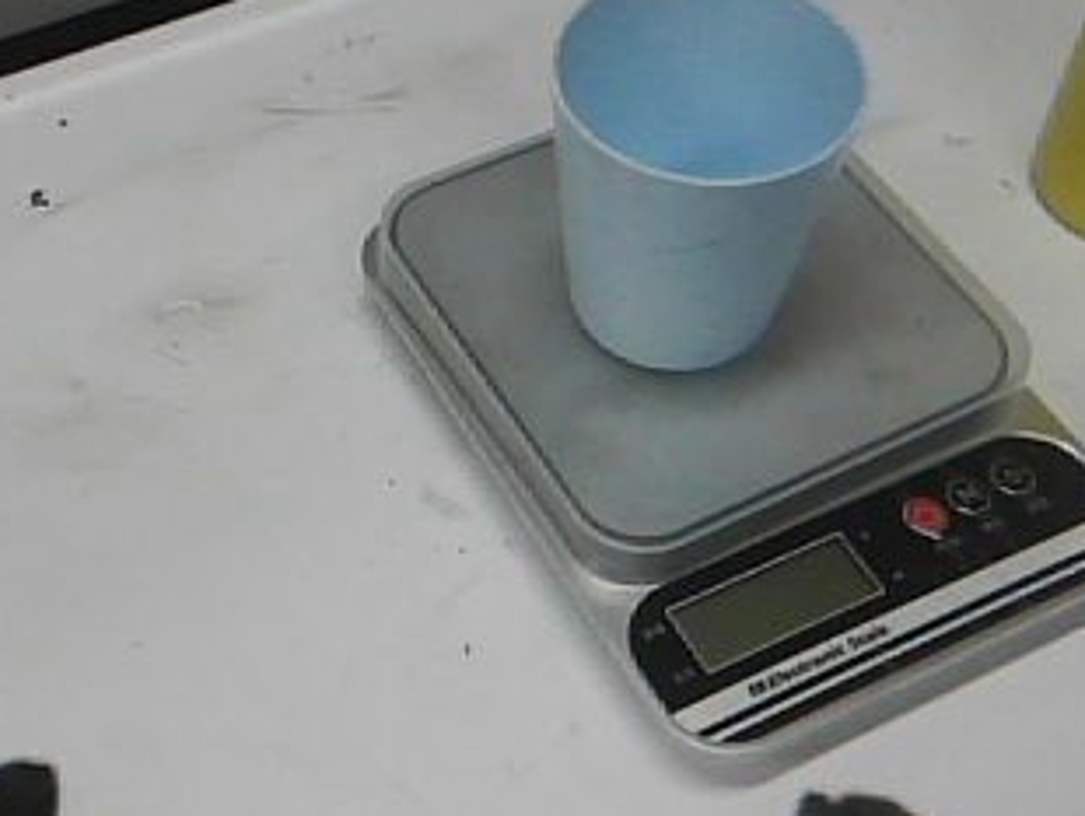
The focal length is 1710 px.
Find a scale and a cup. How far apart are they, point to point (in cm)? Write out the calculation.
Scale: at (813, 530), depth ≈ 45.1 cm
Cup: at (705, 82), depth ≈ 44.9 cm
Offset across the image ≈ 12.1 cm
Depth offset = 45.1 − 44.9 = 0.2 cm
Total distance = √(offset across the image² + depth offset²) = √(12.1² + 0.2²) = 12.1 cm
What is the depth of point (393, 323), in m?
0.500
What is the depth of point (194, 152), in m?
0.564
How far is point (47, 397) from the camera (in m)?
0.503
